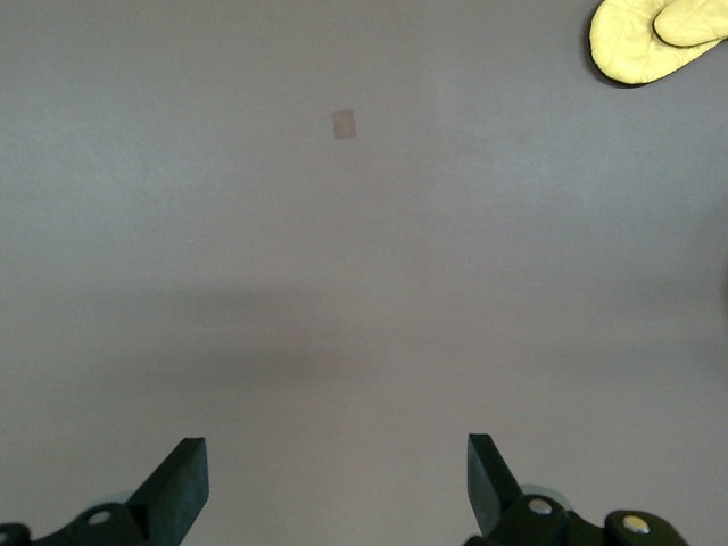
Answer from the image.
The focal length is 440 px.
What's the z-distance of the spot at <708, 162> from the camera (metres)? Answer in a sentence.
Along the camera's viewing axis, the spot at <708, 162> is 0.467 m out.
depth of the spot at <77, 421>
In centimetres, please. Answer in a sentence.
From the lens, the spot at <77, 421> is about 55.2 cm away.
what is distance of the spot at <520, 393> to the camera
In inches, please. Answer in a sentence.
In this image, the depth of the spot at <520, 393> is roughly 20.2 in.
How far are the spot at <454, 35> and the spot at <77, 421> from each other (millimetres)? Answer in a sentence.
The distance separating the spot at <454, 35> and the spot at <77, 421> is roughly 640 mm.
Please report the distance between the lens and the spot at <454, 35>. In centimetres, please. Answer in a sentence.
In this image, the depth of the spot at <454, 35> is roughly 46.5 cm.
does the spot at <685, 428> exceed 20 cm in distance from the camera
yes
